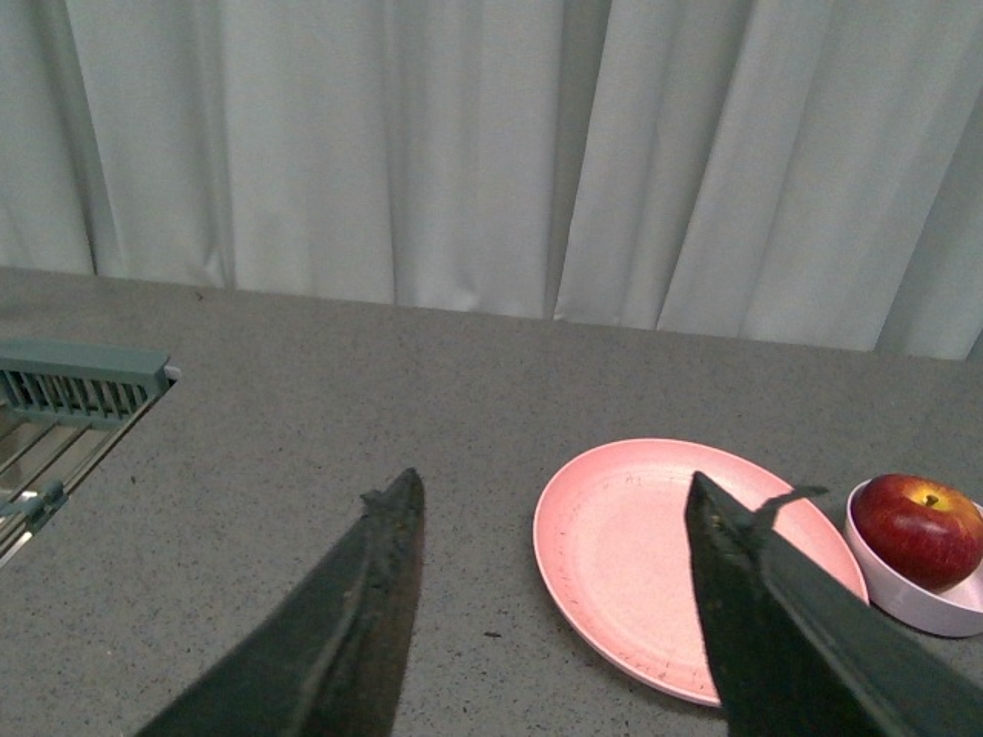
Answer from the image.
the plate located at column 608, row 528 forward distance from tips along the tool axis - 27.2 centimeters
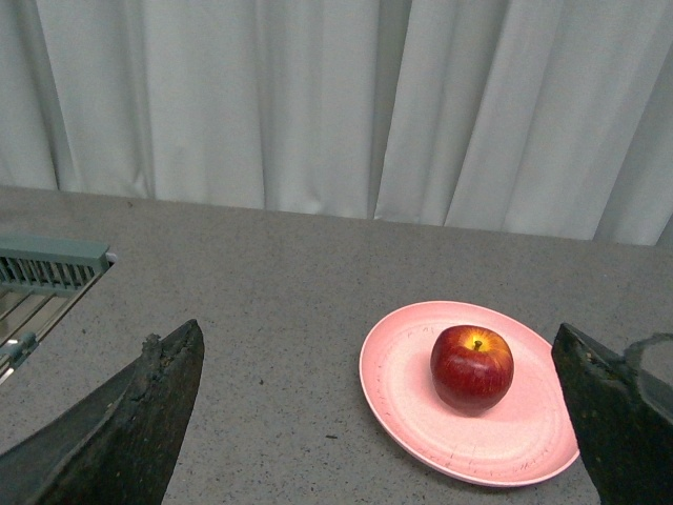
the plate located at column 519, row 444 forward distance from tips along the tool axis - 17.4 centimeters
